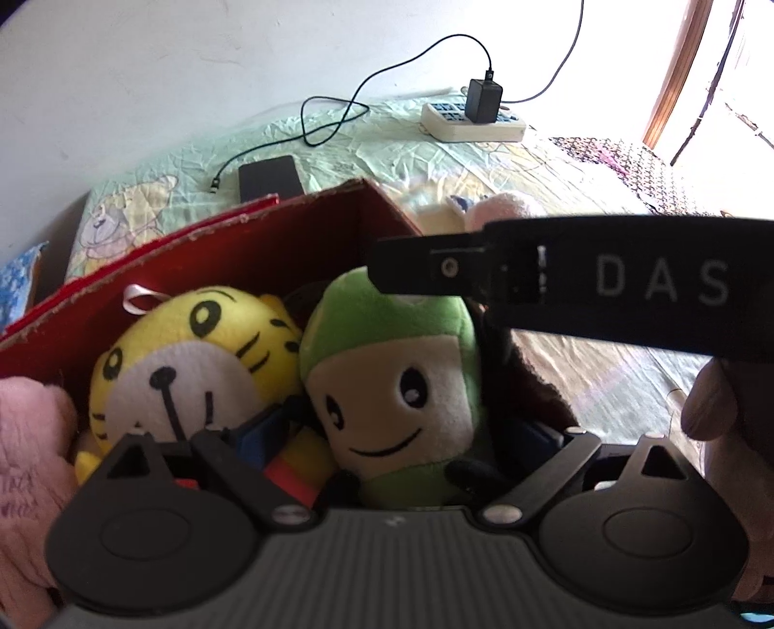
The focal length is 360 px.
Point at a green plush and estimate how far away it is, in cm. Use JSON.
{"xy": [391, 370], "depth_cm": 12.5}
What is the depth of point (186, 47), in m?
0.32
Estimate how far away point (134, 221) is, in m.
0.34
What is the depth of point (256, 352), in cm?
14.3
